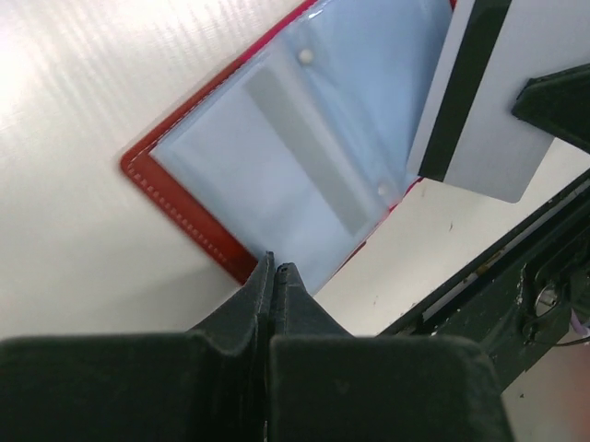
1. Any idea how far the point at (44, 44) is from the point at (165, 294)?
(A) 0.171 m (B) 0.314 m (C) 0.093 m
C
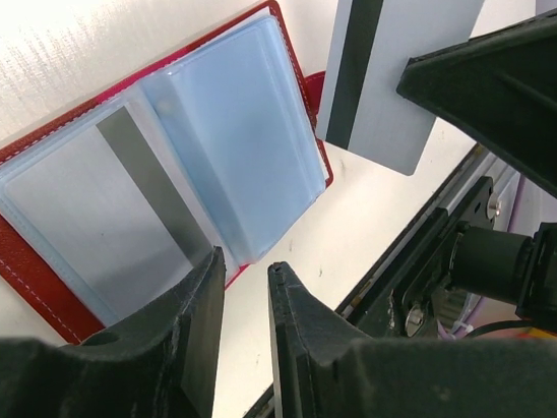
2. Any idea how far the point at (72, 192) is from the point at (443, 252)?
(A) 0.201 m (B) 0.503 m (C) 0.318 m
C
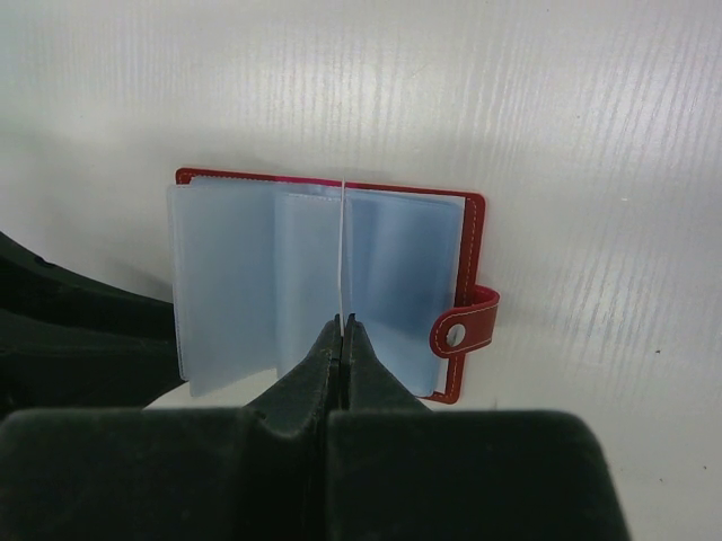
3. Any idea how far the point at (675, 49) is from the point at (164, 43)?
(A) 0.112 m (B) 0.225 m
B
